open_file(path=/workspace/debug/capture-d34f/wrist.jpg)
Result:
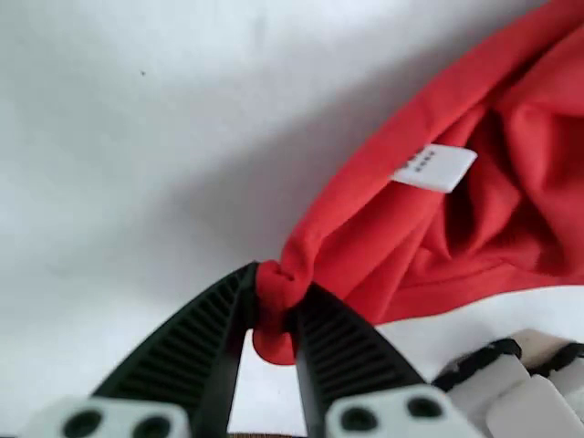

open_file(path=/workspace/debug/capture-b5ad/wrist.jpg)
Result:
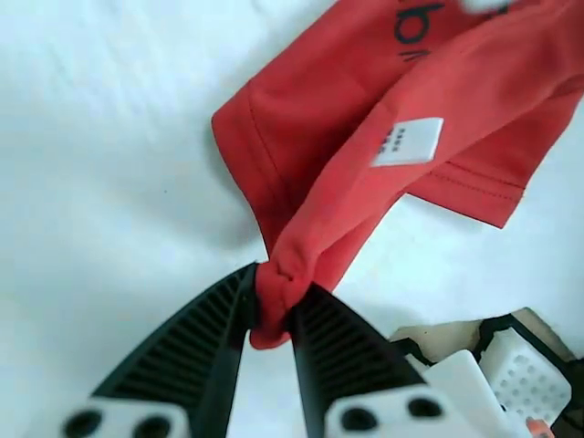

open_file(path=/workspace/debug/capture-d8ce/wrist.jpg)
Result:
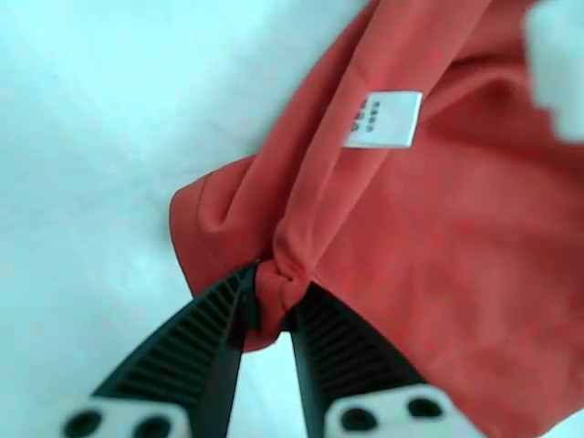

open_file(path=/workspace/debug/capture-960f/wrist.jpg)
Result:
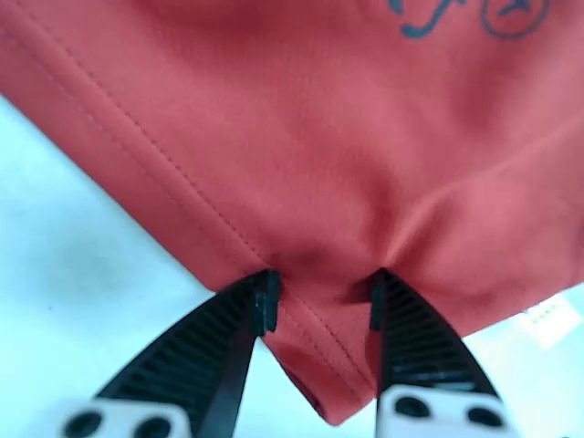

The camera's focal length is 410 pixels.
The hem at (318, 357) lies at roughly one hundred thirty-nine millimetres from the camera.
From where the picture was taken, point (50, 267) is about one hundred twenty-two millimetres away.
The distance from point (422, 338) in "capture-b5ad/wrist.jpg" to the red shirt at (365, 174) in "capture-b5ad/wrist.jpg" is one hundred thirty-three millimetres.
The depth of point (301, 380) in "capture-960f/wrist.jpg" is one hundred forty-two millimetres.
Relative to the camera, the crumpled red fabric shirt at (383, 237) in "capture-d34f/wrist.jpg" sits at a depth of one hundred fifty-one millimetres.
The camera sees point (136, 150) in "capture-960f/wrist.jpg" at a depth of one hundred thirteen millimetres.
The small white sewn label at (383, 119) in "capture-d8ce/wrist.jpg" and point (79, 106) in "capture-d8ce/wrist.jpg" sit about one hundred millimetres from each other.
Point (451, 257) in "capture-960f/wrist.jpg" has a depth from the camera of one hundred thirty-four millimetres.
